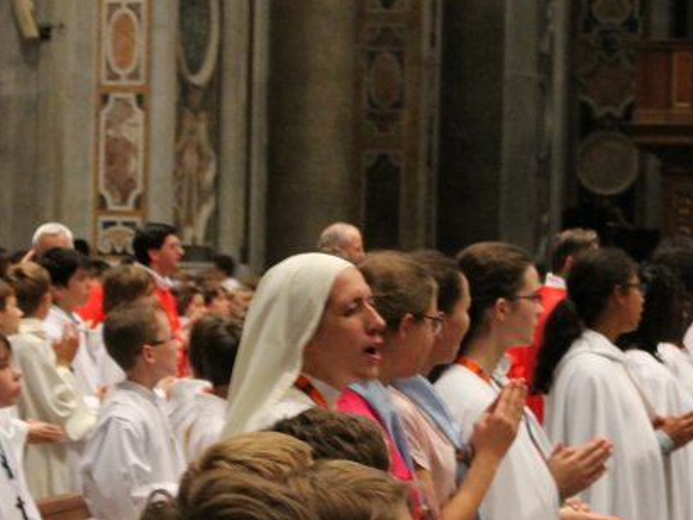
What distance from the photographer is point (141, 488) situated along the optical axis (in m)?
7.41

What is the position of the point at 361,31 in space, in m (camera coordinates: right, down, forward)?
(0.14, -2.15, 21.32)

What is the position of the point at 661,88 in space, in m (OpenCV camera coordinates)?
(2.63, -1.42, 18.95)

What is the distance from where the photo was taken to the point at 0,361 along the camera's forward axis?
6.92 meters

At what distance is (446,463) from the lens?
211 inches

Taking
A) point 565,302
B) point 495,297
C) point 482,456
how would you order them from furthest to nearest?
point 565,302 > point 495,297 > point 482,456

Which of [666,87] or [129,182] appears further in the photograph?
[666,87]

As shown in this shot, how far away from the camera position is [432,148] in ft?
70.8

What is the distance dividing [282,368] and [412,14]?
16.7m

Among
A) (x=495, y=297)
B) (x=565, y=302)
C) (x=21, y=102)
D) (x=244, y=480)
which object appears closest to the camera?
(x=244, y=480)

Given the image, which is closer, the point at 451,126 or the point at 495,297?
the point at 495,297

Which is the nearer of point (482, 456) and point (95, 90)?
point (482, 456)

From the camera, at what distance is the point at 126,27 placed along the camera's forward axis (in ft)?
51.9

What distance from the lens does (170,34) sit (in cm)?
1597

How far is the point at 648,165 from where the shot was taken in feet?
75.2

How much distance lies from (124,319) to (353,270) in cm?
312

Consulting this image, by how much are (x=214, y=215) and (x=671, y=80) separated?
13.7 ft

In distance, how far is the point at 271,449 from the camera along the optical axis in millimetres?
3301

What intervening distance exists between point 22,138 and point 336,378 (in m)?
10.8

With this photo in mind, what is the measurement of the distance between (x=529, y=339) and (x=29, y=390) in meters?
3.65

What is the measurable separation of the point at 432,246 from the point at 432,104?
4.76ft

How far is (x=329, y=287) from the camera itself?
471 cm

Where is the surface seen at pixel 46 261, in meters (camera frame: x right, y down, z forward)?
(-1.45, 0.01, 10.88)
